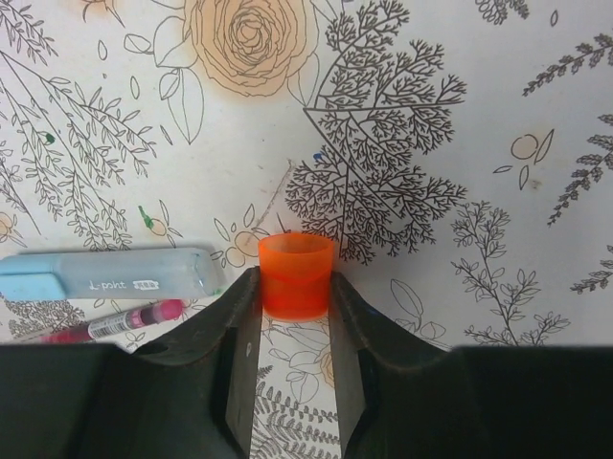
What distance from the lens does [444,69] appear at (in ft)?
0.35

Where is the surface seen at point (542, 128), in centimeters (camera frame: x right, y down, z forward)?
(7.0, -3.0, 10.7)

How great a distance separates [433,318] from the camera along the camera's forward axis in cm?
14.9

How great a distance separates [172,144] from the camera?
140 millimetres

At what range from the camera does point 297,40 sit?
4.40 inches

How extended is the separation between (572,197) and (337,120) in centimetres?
7.6

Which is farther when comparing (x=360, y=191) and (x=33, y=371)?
(x=360, y=191)

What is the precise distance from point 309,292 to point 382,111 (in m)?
0.07

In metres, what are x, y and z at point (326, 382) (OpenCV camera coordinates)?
(0.013, 0.074, 0.183)

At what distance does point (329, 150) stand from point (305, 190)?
0.02 m

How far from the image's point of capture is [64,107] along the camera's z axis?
14.3cm

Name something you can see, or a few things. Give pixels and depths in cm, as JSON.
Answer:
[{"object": "light blue pen", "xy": [105, 273], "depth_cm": 16.3}, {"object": "bright orange cap", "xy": [297, 275], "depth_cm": 13.3}]

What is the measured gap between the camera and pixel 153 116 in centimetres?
13.6

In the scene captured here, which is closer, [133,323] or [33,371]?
[33,371]

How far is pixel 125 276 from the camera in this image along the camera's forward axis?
0.525ft

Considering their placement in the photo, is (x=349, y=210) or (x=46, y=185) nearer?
(x=349, y=210)

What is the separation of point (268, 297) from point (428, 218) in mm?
65

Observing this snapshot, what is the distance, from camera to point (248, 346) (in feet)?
0.34
